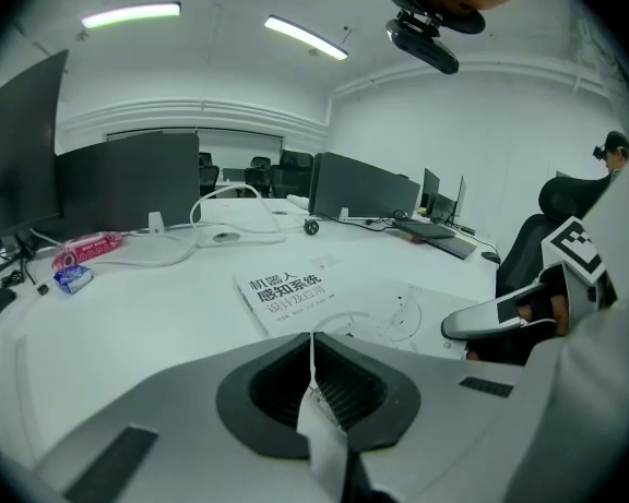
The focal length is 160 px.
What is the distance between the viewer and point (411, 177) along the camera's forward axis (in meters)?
2.115

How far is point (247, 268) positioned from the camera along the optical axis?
26.1 centimetres

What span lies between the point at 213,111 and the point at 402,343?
3504mm

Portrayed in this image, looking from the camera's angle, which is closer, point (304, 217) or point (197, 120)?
point (304, 217)

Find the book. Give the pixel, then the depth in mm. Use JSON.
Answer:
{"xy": [291, 291], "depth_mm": 205}

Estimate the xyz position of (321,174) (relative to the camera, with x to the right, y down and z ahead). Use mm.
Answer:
(26, -272, 546)

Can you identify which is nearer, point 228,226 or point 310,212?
point 228,226

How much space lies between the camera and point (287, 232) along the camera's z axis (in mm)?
455

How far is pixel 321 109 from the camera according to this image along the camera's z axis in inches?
111.81

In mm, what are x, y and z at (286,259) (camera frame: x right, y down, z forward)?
(-53, 15, 312)

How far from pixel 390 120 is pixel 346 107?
1179 mm

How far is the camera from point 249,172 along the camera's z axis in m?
2.399

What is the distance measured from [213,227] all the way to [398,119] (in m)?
3.061

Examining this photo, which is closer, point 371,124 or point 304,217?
point 304,217

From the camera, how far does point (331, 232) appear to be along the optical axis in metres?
0.511

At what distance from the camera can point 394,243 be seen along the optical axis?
510 millimetres

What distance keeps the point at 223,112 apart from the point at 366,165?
9.841 feet

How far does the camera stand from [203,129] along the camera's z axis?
7.629 feet
